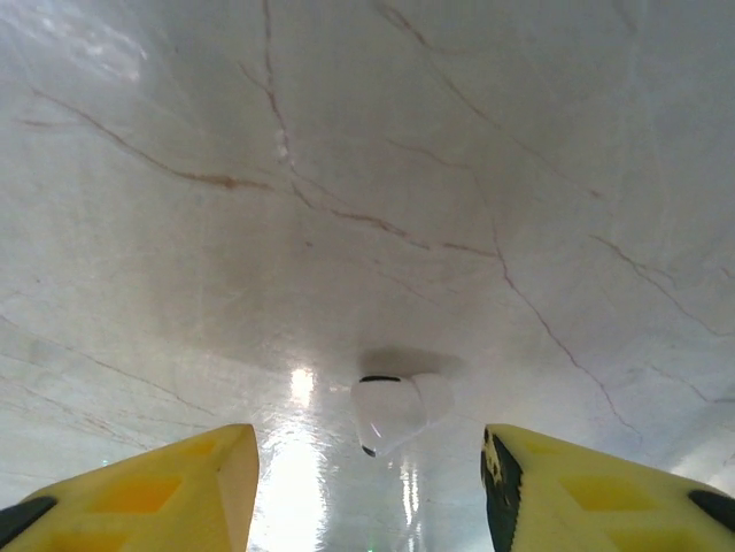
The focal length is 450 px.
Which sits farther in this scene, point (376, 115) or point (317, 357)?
point (317, 357)

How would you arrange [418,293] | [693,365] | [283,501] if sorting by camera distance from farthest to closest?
[283,501], [693,365], [418,293]

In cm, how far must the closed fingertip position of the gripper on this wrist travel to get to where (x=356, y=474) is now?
6.9

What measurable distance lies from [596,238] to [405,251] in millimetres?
31

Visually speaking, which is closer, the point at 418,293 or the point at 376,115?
the point at 376,115

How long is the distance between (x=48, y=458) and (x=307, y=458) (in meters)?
0.079

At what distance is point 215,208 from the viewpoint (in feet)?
0.220

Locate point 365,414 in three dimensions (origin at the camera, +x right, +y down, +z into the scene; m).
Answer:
(0.001, 0.029, 0.096)

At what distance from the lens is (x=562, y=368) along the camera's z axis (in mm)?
105

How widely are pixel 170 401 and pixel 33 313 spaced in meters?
0.039

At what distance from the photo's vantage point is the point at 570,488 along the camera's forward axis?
0.226 ft

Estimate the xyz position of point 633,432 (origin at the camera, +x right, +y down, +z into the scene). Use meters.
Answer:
(0.082, 0.047, 0.134)

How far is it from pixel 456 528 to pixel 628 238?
0.186 m

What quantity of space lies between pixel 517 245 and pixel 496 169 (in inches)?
0.65

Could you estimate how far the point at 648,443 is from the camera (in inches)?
5.55

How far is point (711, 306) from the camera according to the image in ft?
0.291

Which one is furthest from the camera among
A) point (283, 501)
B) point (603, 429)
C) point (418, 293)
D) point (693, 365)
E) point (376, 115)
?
point (283, 501)

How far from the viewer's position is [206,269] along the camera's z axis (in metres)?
0.077

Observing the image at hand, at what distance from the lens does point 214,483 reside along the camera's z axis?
7.0cm

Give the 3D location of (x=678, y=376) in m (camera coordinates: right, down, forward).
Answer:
(0.078, 0.024, 0.110)

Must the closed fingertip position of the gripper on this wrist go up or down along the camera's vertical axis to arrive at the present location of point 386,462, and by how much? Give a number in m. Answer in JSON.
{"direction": "down", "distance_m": 0.025}

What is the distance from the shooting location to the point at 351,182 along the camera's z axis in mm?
64

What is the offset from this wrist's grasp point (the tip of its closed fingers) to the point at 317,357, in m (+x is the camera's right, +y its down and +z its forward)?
(-0.011, -0.018, 0.006)

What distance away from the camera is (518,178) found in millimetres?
65

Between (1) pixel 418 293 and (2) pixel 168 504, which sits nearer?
(2) pixel 168 504

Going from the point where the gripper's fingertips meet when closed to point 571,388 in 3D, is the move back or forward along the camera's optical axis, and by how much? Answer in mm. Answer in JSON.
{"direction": "forward", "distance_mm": 19}
